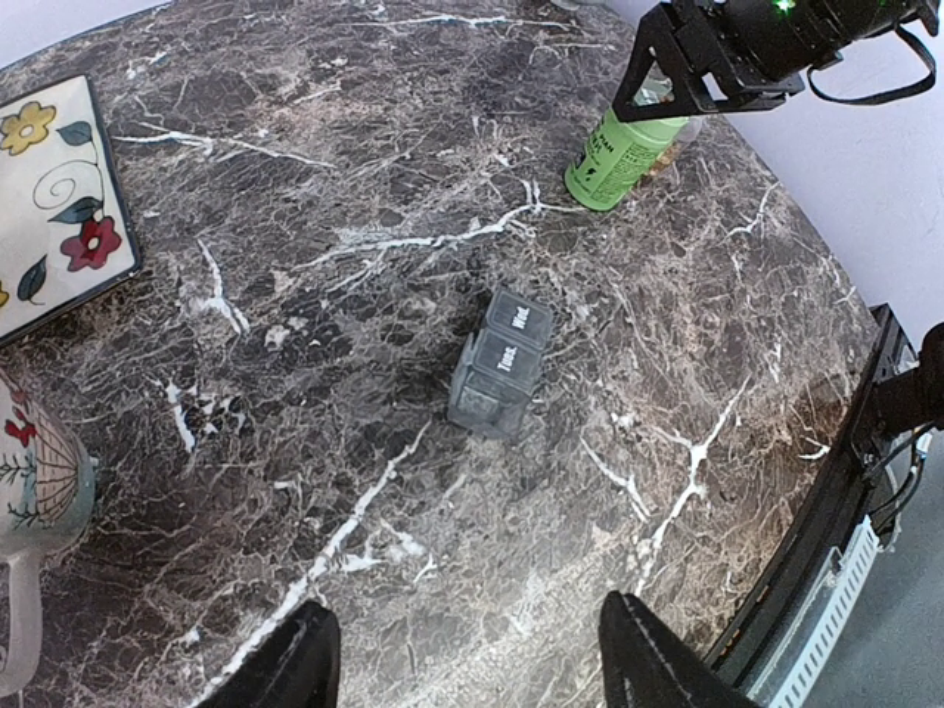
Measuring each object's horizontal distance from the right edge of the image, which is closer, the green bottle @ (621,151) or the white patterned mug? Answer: the green bottle
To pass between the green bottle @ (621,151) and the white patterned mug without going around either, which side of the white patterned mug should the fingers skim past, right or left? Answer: right
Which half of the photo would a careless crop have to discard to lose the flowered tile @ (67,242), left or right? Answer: left
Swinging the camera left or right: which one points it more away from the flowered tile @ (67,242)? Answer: right
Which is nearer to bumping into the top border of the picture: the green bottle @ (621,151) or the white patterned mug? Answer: the green bottle
